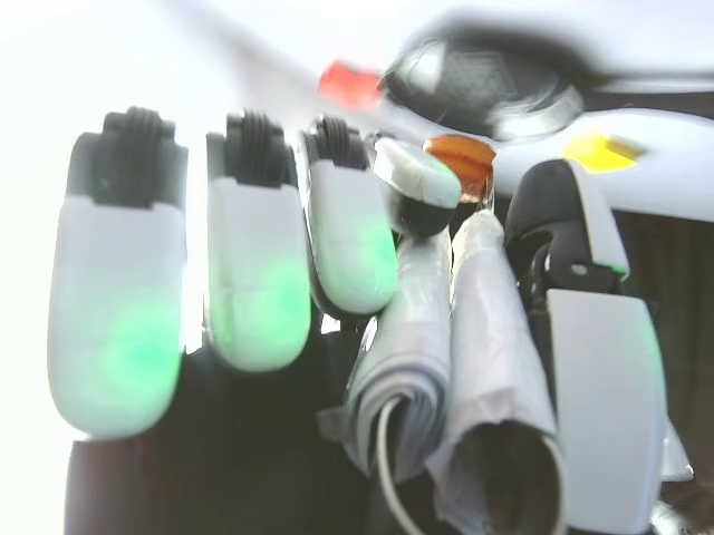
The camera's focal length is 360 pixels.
Kindly provide the distance between the spot at pixel [309, 89] and the spot at pixel [572, 47]. Use inches. 10.5 in
Kindly provide the distance between the spot at pixel [635, 19] and the spot at pixel [655, 164]. Use inches. 9.3 in
Kindly provide the distance between the spot at pixel [422, 21] and the spot at pixel [640, 69]. Use inches. 5.6 in
the depth at the spot at pixel [635, 19]? Use inches. 6.8 in
